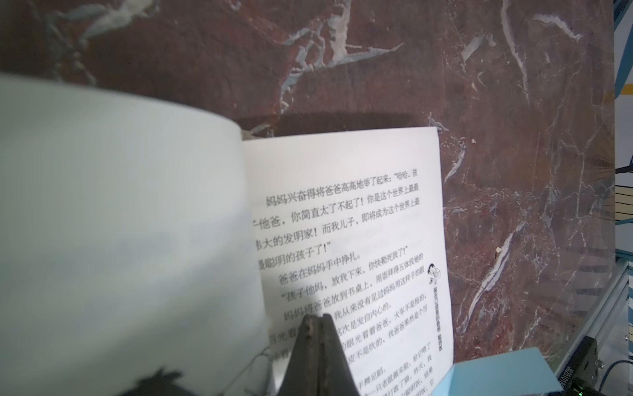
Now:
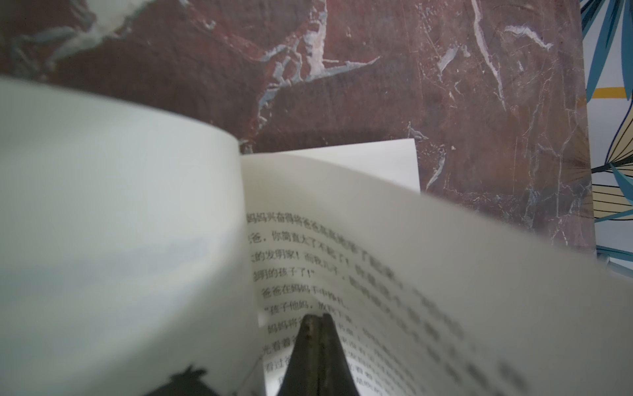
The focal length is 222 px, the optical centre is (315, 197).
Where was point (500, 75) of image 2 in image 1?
[526, 67]
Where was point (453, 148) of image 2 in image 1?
[473, 141]
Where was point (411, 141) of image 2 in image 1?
[434, 129]
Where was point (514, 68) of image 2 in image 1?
[540, 59]
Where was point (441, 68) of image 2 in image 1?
[465, 58]
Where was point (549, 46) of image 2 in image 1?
[579, 36]
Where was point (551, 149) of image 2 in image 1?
[574, 146]
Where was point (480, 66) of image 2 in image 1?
[505, 56]
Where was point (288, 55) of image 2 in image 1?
[311, 40]
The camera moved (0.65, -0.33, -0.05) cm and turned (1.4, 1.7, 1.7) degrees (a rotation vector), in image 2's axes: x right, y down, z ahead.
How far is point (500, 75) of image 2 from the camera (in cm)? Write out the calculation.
In image 1: (526, 67)
Lens distortion: small, but non-square pixels can throw off triangulation
Estimated depth ~ 22.1 cm
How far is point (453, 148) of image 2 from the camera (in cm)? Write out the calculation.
In image 1: (473, 141)
Lens distortion: small
Without the rotation = (473, 141) rotated by (-1.4, -1.7, -1.7) degrees = (461, 143)
Disparity in x = 461 - 453 = 8 px, too small to triangulate
Estimated depth ~ 18.5 cm
